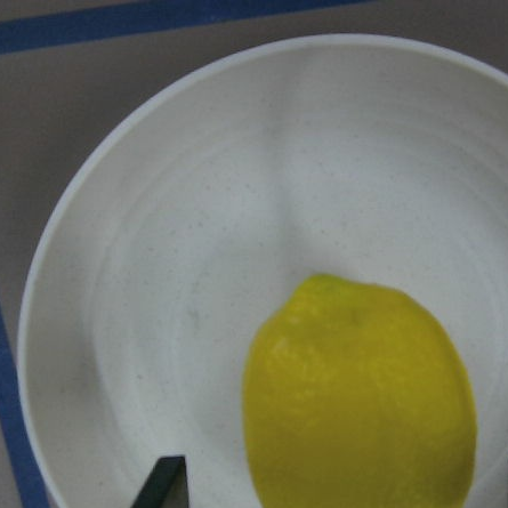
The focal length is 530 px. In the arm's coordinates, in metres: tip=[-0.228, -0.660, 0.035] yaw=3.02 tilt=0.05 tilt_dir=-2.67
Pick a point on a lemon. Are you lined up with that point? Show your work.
Lemon: at (361, 416)
Going straight down, the gripper lands at: (345, 465)
Offset right in the picture ≈ 0.001 m
Offset up in the picture ≈ 0.025 m
Picture right, in the arm's axes = (cos(yaw), sin(yaw)) = (cos(3.02), sin(3.02)) = (-0.993, 0.121)
Picture up, in the arm's axes = (-sin(yaw), cos(yaw)) = (-0.121, -0.993)
Move = offset right × picture right + offset up × picture up = 0.001 × (-0.993, 0.121) + 0.025 × (-0.121, -0.993) = (-0.004, -0.025) m
New position = tip + move = (-0.228, -0.660) + (-0.004, -0.025) = (-0.232, -0.685) m
Length of the move = √((-0.004)² + (-0.025)²) = 0.025 m
Lined up (within 0.02 m)? 0.025 ≥ 0.02, so no
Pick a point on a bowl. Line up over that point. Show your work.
Bowl: at (386, 160)
Going straight down, the gripper lands at: (345, 465)
Offset right in the picture ≈ 0.018 m
Offset up in the picture ≈ 0.093 m
Picture right, in the arm's axes = (cos(yaw), sin(yaw)) = (cos(3.02), sin(3.02)) = (-0.993, 0.121)
Picture up, in the arm's axes = (-sin(yaw), cos(yaw)) = (-0.121, -0.993)
Move = offset right × picture right + offset up × picture up = 0.018 × (-0.993, 0.121) + 0.093 × (-0.121, -0.993) = (-0.029, -0.090) m
New position = tip + move = (-0.228, -0.660) + (-0.029, -0.090) = (-0.257, -0.750) m
Length of the move = √((-0.029)² + (-0.090)²) = 0.095 m
Already lined up (within 0.02 m)? 0.095 ≥ 0.02, so no
